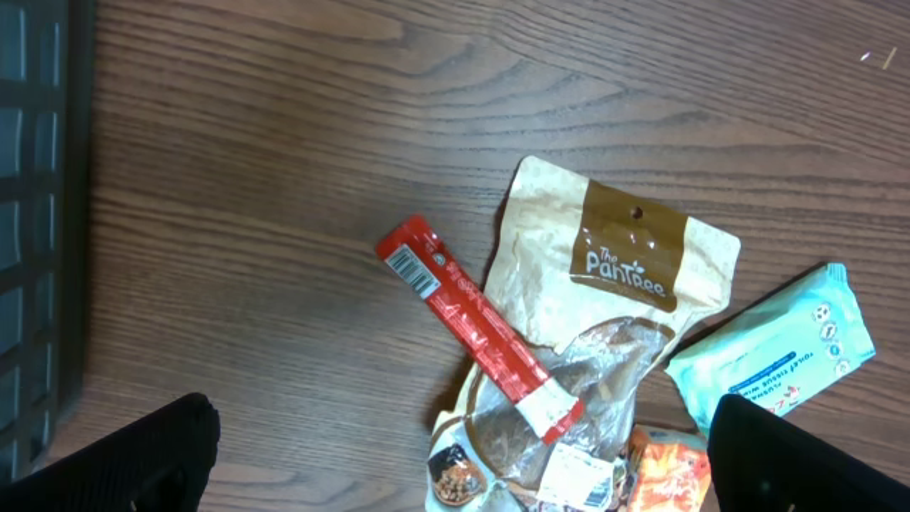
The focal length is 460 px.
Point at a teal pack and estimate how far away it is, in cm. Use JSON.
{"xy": [794, 343], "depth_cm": 29.3}
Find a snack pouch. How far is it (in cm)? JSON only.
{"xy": [612, 270], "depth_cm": 26.5}
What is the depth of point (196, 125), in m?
0.244
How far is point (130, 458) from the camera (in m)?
0.065
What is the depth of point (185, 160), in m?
0.247
